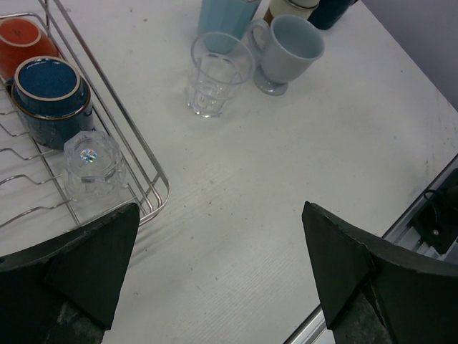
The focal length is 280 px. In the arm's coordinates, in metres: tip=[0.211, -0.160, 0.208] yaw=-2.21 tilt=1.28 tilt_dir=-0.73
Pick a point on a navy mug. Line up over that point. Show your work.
Navy mug: at (50, 92)
Where the gripper would land: (172, 264)
Gap right in the image ≈ -0.130 m
Gap up in the image ≈ 0.125 m
Image right, in the arm's axes = (cos(yaw), sin(yaw)) = (cos(-2.21), sin(-2.21)) = (-0.597, -0.803)
Image up, in the arm's axes = (-sin(yaw), cos(yaw)) = (0.803, -0.597)
Move = gap right · image right + gap up · image up = -0.130 · (-0.597, -0.803) + 0.125 · (0.803, -0.597) = (0.178, 0.030) m
New position = tip + move = (0.211, -0.160) + (0.178, 0.030) = (0.389, -0.130) m
Distance to move = √(0.178² + 0.030²) = 0.181 m
Lined up before the move (within 0.02 m)? 0.181 ≥ 0.02, so no
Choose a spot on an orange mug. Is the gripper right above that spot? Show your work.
Orange mug: at (23, 41)
Where the gripper would land: (172, 264)
Gap right in the image ≈ -0.177 m
Gap up in the image ≈ 0.196 m
Image right, in the arm's axes = (cos(yaw), sin(yaw)) = (cos(-2.21), sin(-2.21)) = (-0.597, -0.803)
Image up, in the arm's axes = (-sin(yaw), cos(yaw)) = (0.803, -0.597)
Move = gap right · image right + gap up · image up = -0.177 · (-0.597, -0.803) + 0.196 · (0.803, -0.597) = (0.263, 0.025) m
New position = tip + move = (0.211, -0.160) + (0.263, 0.025) = (0.474, -0.135) m
Distance to move = √(0.263² + 0.025²) = 0.264 m
Lined up (within 0.02 m)? 0.264 ≥ 0.02, so no
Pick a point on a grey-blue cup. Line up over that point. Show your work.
Grey-blue cup: at (295, 44)
Where the gripper would land: (172, 264)
Gap right in the image ≈ 0.151 m
Gap up in the image ≈ 0.327 m
Image right, in the arm's axes = (cos(yaw), sin(yaw)) = (cos(-2.21), sin(-2.21)) = (-0.597, -0.803)
Image up, in the arm's axes = (-sin(yaw), cos(yaw)) = (0.803, -0.597)
Move = gap right · image right + gap up · image up = 0.151 · (-0.597, -0.803) + 0.327 · (0.803, -0.597) = (0.172, -0.316) m
New position = tip + move = (0.211, -0.160) + (0.172, -0.316) = (0.383, -0.476) m
Distance to move = √(0.172² + (-0.316)²) = 0.360 m
Lined up before the move (within 0.02 m)? 0.360 ≥ 0.02, so no
